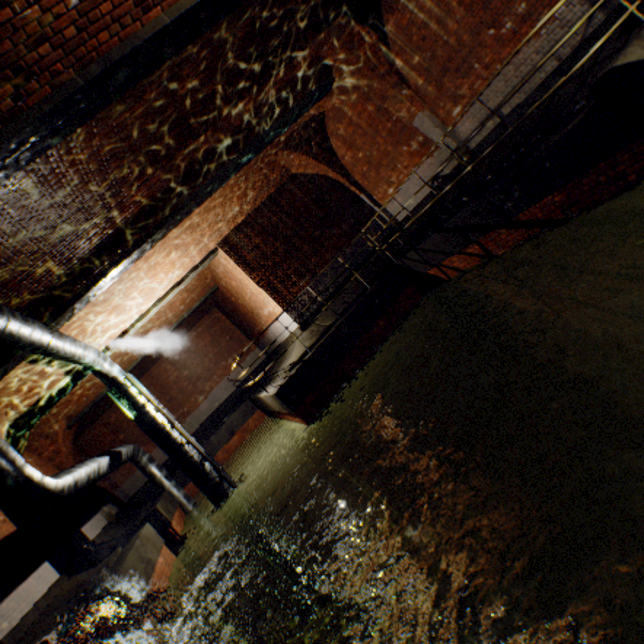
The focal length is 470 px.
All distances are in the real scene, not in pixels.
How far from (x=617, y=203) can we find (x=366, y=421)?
24.4 feet

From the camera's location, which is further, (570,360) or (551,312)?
(570,360)

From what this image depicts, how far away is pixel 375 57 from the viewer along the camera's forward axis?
10.9 metres

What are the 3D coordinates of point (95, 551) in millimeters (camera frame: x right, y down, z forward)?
(-6820, 6799, 13791)

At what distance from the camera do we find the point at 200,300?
1927 centimetres

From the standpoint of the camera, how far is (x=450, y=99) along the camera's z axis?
35.4 feet

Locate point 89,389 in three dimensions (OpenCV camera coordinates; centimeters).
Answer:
(-880, 252, 1689)

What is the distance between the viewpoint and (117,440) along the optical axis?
72.6 ft

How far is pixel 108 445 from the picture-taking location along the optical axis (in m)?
22.0

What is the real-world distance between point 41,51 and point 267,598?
16.1 meters

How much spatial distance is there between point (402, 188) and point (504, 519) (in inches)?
362

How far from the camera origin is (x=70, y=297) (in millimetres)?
8802

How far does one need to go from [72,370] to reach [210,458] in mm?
4723

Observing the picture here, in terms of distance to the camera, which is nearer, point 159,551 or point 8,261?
point 8,261

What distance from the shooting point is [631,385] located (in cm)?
987

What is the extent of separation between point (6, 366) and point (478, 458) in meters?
10.9

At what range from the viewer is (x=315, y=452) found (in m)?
17.0

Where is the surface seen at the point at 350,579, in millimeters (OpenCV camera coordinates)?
(663, 6946, 13504)

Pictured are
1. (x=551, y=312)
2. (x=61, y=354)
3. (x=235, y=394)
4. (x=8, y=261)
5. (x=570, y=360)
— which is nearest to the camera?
(x=8, y=261)

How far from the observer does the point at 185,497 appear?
17566 millimetres

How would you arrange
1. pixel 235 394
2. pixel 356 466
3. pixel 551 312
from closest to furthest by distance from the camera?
pixel 551 312 → pixel 356 466 → pixel 235 394

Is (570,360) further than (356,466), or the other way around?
(356,466)

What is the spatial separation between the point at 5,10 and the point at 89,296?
20.6 ft
